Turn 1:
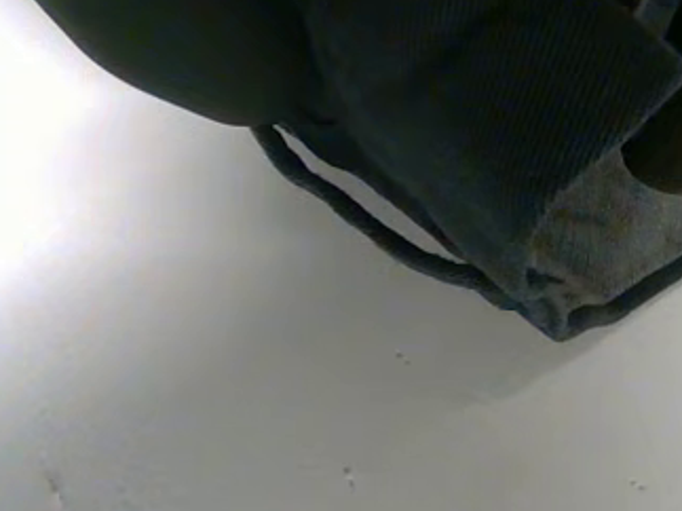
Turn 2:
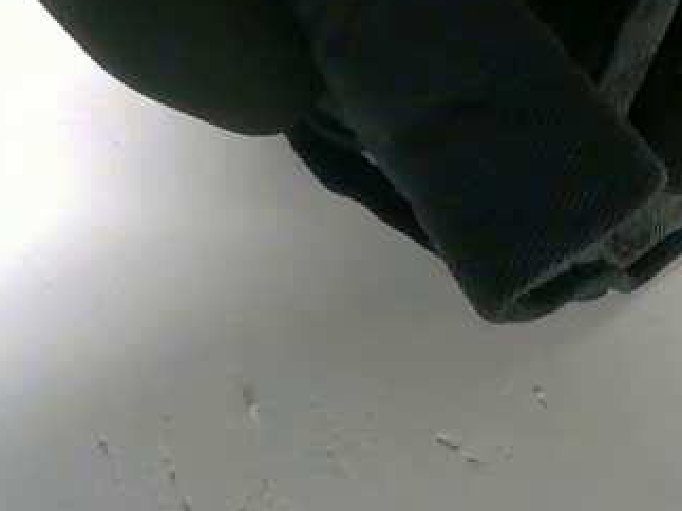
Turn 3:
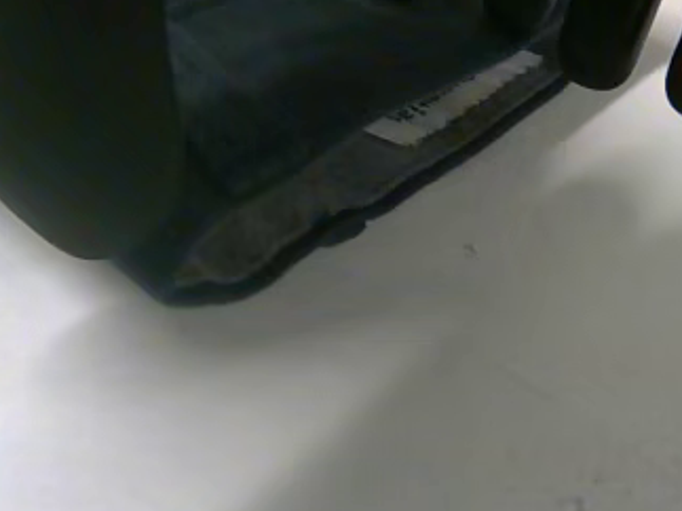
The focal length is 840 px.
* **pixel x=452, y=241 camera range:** 15 centimeters
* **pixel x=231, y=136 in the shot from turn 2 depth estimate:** 14 centimeters
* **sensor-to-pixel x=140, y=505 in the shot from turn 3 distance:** 11 centimeters
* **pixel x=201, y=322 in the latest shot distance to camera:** 13 centimeters
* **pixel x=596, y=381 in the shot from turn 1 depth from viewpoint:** 15 centimeters
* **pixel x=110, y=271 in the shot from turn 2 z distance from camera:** 13 centimeters
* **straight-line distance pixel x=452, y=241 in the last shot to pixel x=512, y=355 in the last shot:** 3 centimeters
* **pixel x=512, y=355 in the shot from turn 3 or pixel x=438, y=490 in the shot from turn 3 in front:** pixel x=438, y=490 in the shot from turn 3
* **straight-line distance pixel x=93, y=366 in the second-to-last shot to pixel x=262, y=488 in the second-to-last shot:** 3 centimeters
